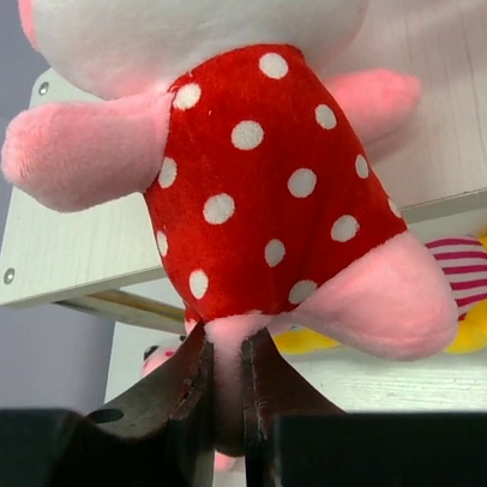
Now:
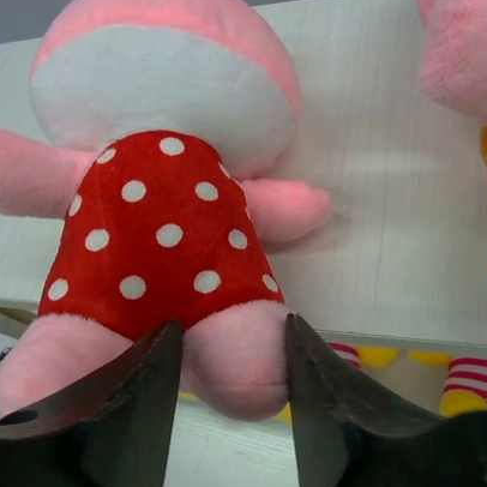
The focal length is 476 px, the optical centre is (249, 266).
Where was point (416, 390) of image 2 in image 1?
out of view
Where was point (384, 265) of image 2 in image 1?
[484, 110]
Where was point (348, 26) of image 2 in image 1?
out of view
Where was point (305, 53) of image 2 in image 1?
out of view
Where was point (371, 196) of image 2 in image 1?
[448, 45]
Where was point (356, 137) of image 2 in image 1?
out of view
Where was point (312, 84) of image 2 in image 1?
out of view
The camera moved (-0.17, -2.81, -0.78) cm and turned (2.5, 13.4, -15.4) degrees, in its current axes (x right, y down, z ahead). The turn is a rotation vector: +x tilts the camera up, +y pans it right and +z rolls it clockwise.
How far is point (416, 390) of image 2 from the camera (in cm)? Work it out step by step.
In image 1: out of view, so can't triangulate
Estimated depth ≈ 42.6 cm
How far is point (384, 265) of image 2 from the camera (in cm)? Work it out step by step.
In image 1: (484, 110)
Lens distortion: small
With the camera's turn undone = (484, 110) rotated by (-2.5, -13.4, 15.4) degrees = (383, 192)
Shift in y = 192 − 265 = -73 px
Pixels from centre = 192 − 266 = -74 px
Depth = (focal length × move down − pixels from centre × move ahead) ÷ shift = (476 × (-2.81) − (-74) × (-0.78)) ÷ (-73) = (-1337.56 − 57.72) ÷ (-73) = -1395.28 ÷ (-73) = 19.1 cm
